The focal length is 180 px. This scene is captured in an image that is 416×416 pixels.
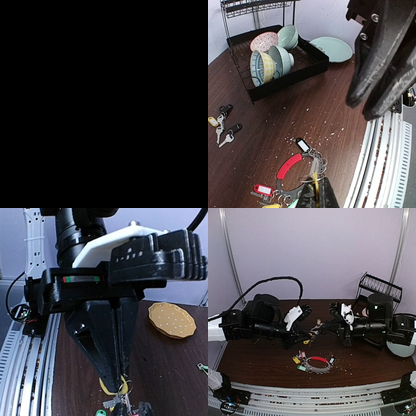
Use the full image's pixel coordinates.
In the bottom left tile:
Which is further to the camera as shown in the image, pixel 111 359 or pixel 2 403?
pixel 2 403

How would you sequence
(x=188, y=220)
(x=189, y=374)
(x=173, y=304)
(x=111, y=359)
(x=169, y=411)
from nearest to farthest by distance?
(x=111, y=359) < (x=169, y=411) < (x=189, y=374) < (x=188, y=220) < (x=173, y=304)

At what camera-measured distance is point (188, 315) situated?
662 millimetres

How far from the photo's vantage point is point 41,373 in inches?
16.26

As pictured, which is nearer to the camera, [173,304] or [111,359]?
[111,359]

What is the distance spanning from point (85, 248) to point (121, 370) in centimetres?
10.0

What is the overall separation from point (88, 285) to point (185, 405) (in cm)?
42.6

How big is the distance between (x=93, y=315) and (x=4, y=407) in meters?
0.360

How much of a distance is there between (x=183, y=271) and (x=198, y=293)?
0.872 meters

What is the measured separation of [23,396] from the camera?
355 mm

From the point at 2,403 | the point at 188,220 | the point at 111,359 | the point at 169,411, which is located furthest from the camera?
the point at 188,220

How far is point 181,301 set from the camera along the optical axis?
0.844 metres

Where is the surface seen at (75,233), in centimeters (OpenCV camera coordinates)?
(-2.9, -7.4, 15.8)

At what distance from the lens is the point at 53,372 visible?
42.2 cm

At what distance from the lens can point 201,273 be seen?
7.5cm

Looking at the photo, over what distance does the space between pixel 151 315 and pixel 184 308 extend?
0.720 ft

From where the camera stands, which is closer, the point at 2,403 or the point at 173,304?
the point at 2,403

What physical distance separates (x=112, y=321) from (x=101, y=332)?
1.2 centimetres

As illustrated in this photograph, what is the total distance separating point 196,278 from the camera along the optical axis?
75 mm

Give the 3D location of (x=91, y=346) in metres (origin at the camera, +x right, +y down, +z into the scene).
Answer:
(-0.013, 0.032, 0.166)

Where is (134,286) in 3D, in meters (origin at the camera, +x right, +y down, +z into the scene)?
(0.028, -0.023, 0.160)

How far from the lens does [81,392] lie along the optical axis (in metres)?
0.393

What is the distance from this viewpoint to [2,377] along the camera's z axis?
37.7 centimetres
